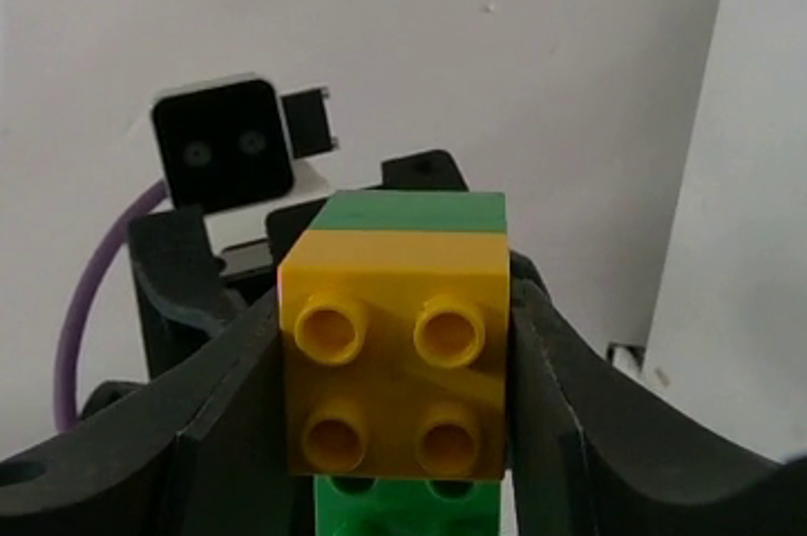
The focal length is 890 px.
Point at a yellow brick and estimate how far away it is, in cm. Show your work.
Pixel: (392, 316)
Opposite edges: (390, 477), (395, 234)
Apparent size = sqrt((395 - 390)^2 + (477 - 234)^2) = 243 px
Physical size ≈ 3.5 cm
Distance from the camera = focal length * physical size / apparent size = 890 * 3.5 / 243 = 12.8 cm
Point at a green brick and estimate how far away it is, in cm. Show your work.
Pixel: (381, 528)
Opposite edges: (316, 528), (500, 534)
Apparent size = sqrt((500 - 316)^2 + (534 - 528)^2) = 184 px
Physical size ≈ 3.1 cm
Distance from the camera = focal length * physical size / apparent size = 890 * 3.1 / 184 = 15.0 cm
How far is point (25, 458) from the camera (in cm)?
7.7
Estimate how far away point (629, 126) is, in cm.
74.7
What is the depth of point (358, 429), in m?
0.123
